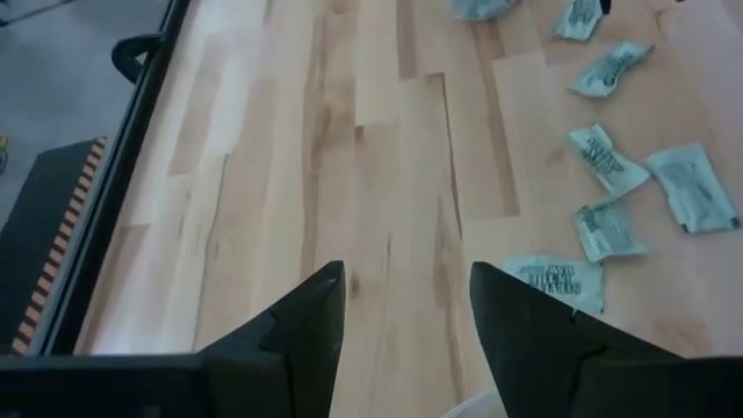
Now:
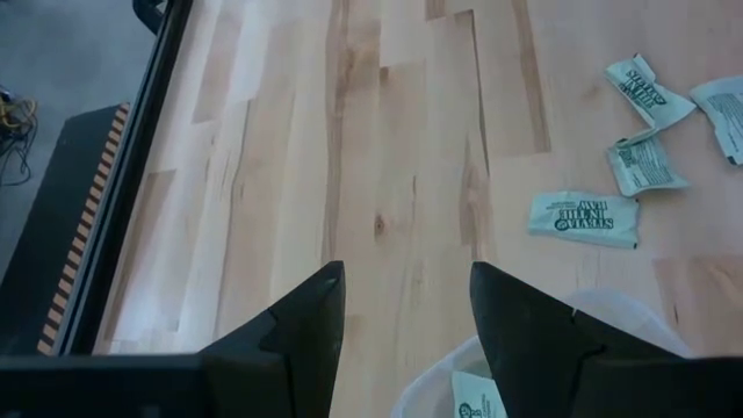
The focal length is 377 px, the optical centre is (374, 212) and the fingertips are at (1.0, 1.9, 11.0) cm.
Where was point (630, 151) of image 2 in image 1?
[593, 216]
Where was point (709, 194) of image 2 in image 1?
[667, 260]
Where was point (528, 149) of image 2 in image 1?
[498, 212]
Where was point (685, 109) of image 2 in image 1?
[640, 177]
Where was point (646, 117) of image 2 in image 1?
[605, 184]
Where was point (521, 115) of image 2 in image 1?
[491, 178]
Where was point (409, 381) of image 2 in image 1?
out of view
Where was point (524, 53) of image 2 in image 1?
[492, 118]
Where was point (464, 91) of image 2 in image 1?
[437, 151]
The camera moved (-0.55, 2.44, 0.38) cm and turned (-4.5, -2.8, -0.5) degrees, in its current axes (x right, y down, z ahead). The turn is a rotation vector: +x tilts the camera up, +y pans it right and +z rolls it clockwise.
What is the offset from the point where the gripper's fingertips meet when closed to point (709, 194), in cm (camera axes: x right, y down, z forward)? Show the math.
Same point in image 1: (667, 260)
Lens distortion: small
Without the rotation = (667, 260) rotated by (4.5, 2.8, 0.5) degrees = (695, 234)
Disparity in y = 234 - 194 = 40 px
Pixels from centre = 234 - 212 = 22 px
Depth = (focal length × move down - pixels from centre × move ahead) / disparity = (377 × 2.44 - 22 × 0.38) / 40 = (919.88 - 8.36) / 40 = 911.52 / 40 = 22.8 cm
Right of the camera ≈ 20.6 cm
Down from the camera ≈ -1.1 cm
Offset = (right, down, depth) - fingertips = (20.6, -1.1, 22.8) - (1.0, 1.9, 11.0) = (19.6, -3.0, 11.8) cm
Is that point where the fingertips would close? no
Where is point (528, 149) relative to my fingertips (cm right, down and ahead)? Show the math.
Same point in image 1: (498, 212)
Lens distortion: small
Without the rotation = (498, 212) rotated by (4.5, 2.8, 0.5) degrees = (519, 183)
Disparity in y = 183 - 149 = 34 px
Pixels from centre = 183 - 212 = -29 px
Depth = (focal length × move down - pixels from centre × move ahead) / disparity = (377 × 2.44 - (-29) × 0.38) / 34 = (919.88 - (-11.02)) / 34 = 930.9 / 34 = 27.4 cm
Right of the camera ≈ 11.3 cm
Down from the camera ≈ -4.7 cm
Offset = (right, down, depth) - fingertips = (11.3, -4.7, 27.4) - (1.0, 1.9, 11.0) = (10.3, -6.6, 16.4) cm
Is that point where the fingertips would close? no
